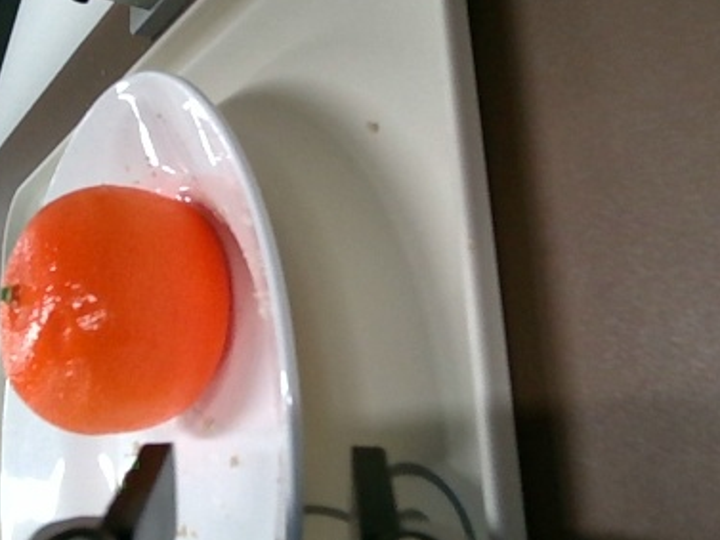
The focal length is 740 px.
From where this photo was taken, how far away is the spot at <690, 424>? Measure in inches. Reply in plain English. In this image, the depth of the spot at <690, 424> is roughly 4.8 in.
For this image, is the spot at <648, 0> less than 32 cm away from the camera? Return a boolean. true
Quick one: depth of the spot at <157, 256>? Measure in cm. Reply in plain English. The distance from the camera to the spot at <157, 256> is 20.4 cm.
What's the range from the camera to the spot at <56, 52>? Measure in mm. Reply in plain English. The spot at <56, 52> has a depth from the camera of 450 mm.
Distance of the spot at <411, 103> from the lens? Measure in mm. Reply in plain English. In camera coordinates, the spot at <411, 103> has a depth of 176 mm.
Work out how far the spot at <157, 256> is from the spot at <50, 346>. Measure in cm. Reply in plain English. The spot at <50, 346> lies at a distance from the spot at <157, 256> of about 3.7 cm.
